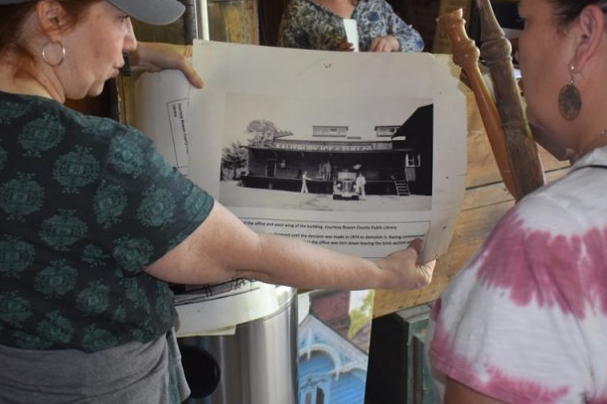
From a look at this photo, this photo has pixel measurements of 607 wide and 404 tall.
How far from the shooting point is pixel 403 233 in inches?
50.8

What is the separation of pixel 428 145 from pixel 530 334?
2.10ft

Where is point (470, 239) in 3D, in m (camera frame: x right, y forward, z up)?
(0.54, 2.41, -0.12)

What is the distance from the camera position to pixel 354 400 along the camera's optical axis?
2.43 meters

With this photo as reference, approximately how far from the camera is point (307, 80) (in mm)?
1270

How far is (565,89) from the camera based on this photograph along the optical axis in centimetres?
82

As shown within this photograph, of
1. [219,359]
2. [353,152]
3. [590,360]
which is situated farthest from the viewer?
[219,359]

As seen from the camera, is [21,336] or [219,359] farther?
[219,359]

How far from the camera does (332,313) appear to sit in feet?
7.46

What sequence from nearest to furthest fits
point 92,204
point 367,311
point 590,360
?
point 590,360
point 92,204
point 367,311

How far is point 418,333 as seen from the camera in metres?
2.43

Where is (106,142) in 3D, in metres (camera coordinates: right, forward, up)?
(-0.25, 0.95, 0.08)

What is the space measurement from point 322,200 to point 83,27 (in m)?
0.49

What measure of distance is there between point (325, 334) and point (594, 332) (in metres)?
1.64

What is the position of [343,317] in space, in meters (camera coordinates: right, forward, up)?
(0.12, 2.29, -0.36)

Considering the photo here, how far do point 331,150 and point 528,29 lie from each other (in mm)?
489

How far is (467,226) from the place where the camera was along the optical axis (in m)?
2.39

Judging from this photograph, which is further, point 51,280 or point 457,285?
point 51,280

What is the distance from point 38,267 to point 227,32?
1379mm

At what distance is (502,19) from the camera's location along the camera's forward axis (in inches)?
129

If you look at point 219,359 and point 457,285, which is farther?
point 219,359

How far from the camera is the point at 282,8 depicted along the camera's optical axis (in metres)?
4.55

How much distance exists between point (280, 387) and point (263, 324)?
0.66 feet
